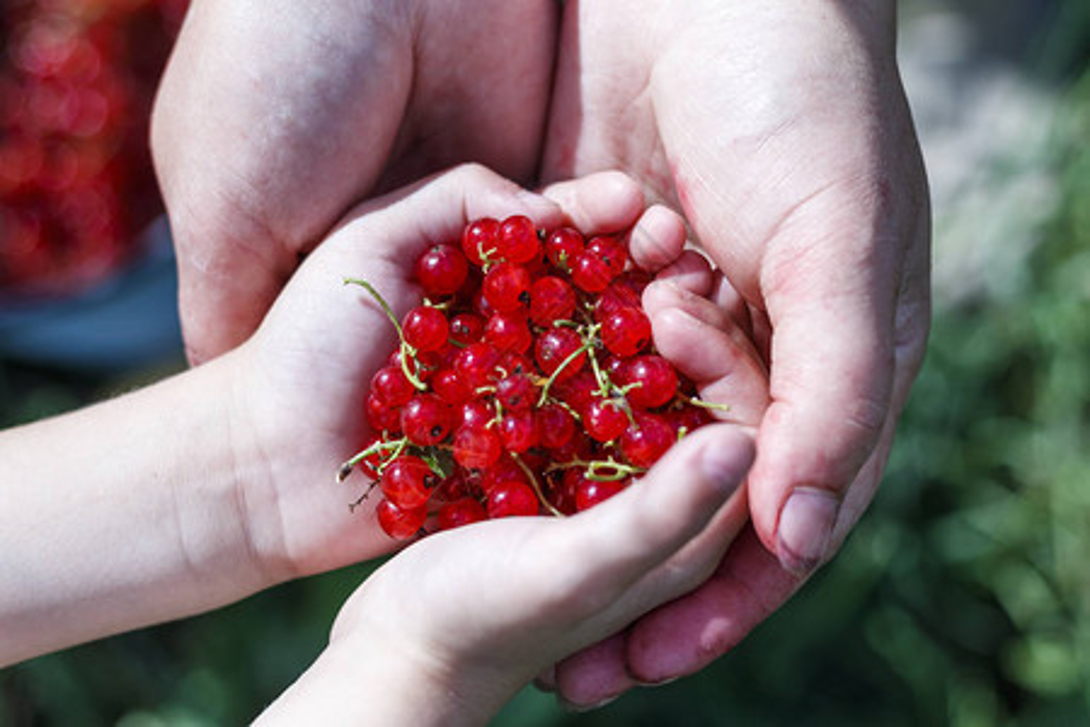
Prompt: Estimate the distance between the camera and the berry stem at (400, 335). Answer in centimetres.
Response: Around 29.5 cm

Prompt: Measure how far the pile of red currant at (519, 381) and the berry stem at (400, 335) are from each other. Answer in centimetres.
Response: Around 2.7 cm

Prompt: How far is the surface at (761, 229) away from the surface at (54, 568)? Answer in centimetres.
Response: Around 15.3 cm

Prompt: need distance the surface at (795, 272) to the surface at (277, 253)
Answer in centimetres.
Response: Around 11.8 cm

Prompt: the depth at the pile of red currant at (519, 381)? Answer in centimetres.
Response: Around 28.2 cm

Prompt: What's the depth of the surface at (795, 272) in this frame? Answer in centimetres.
Response: Around 27.2 cm

